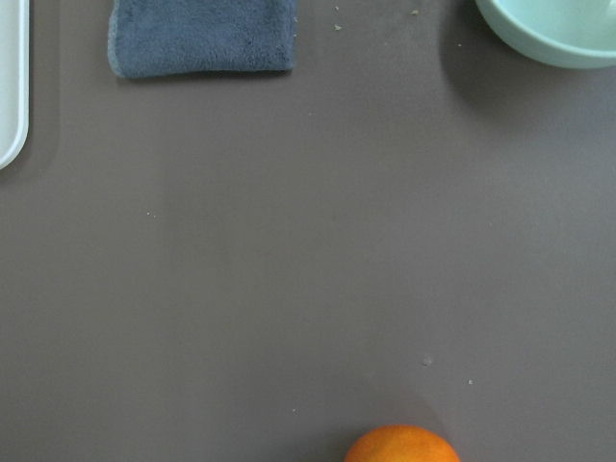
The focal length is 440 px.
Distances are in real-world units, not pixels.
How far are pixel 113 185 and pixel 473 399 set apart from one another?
270 millimetres

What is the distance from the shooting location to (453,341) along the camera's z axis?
26.9 cm

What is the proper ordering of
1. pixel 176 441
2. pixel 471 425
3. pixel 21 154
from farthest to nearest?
pixel 21 154 → pixel 176 441 → pixel 471 425

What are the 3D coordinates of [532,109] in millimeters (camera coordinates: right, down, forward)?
(136, -73, 271)

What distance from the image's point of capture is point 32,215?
1.020ft

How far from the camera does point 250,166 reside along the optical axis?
29.3 centimetres

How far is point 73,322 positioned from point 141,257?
6.6 cm

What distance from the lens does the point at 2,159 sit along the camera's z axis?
0.308 meters

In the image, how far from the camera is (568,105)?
0.882ft

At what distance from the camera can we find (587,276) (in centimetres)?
26.1

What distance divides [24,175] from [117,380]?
158 millimetres

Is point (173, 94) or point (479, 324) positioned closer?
point (479, 324)

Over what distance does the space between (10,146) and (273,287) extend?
0.211m

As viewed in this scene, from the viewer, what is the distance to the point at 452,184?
275mm

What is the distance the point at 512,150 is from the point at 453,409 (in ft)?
0.527

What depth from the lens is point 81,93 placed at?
312 millimetres

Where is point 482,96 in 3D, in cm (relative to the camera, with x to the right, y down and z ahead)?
(10.7, -8.2, 27.6)

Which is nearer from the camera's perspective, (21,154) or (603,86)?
(603,86)

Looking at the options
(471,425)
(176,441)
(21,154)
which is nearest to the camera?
(471,425)

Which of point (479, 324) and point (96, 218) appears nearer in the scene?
point (479, 324)

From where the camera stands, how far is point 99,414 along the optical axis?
0.295 m

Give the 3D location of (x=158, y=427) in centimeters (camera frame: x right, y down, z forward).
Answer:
(-9.8, 12.9, 29.0)

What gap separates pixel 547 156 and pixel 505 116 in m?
0.034
